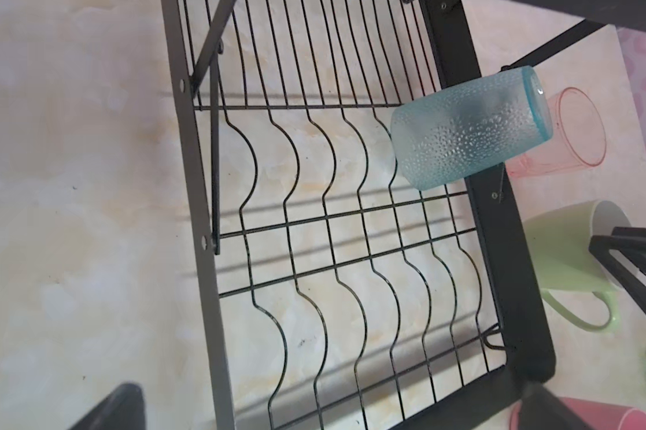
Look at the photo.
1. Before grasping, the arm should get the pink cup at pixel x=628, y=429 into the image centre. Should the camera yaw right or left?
right
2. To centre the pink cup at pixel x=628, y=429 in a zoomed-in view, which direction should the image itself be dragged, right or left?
left
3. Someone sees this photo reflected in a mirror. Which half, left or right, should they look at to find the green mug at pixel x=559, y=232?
left
